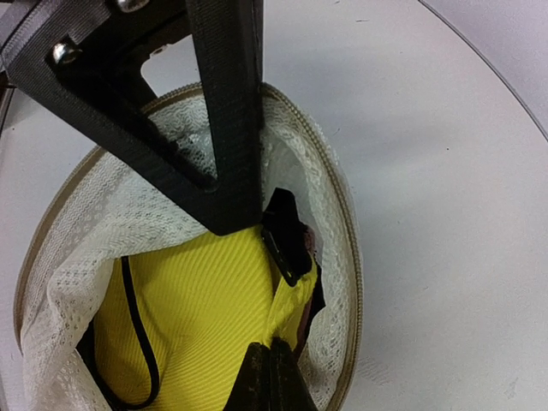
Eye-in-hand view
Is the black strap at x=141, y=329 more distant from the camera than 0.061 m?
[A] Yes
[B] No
[A] Yes
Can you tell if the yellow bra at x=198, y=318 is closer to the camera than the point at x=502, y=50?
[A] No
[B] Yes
[B] Yes
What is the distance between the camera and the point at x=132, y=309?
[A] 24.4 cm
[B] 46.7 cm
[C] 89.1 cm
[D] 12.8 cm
[D] 12.8 cm
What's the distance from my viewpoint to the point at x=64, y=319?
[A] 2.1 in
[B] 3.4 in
[B] 3.4 in
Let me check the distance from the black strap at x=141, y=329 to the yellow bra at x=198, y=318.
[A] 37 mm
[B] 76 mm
[A] 37 mm
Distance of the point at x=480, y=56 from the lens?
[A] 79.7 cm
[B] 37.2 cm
[B] 37.2 cm
